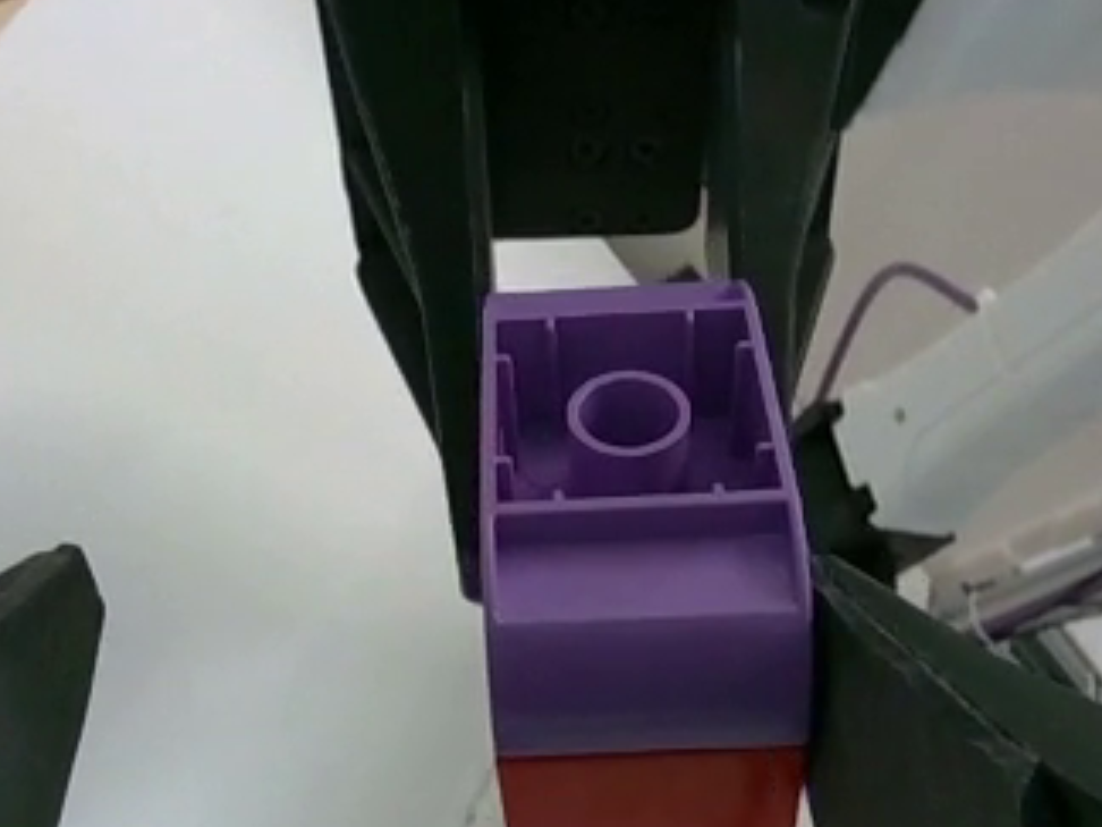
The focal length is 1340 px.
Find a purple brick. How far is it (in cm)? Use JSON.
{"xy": [647, 549], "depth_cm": 13.2}
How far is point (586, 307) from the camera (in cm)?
15.7
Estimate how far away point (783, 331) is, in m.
0.179
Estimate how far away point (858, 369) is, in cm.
91.4
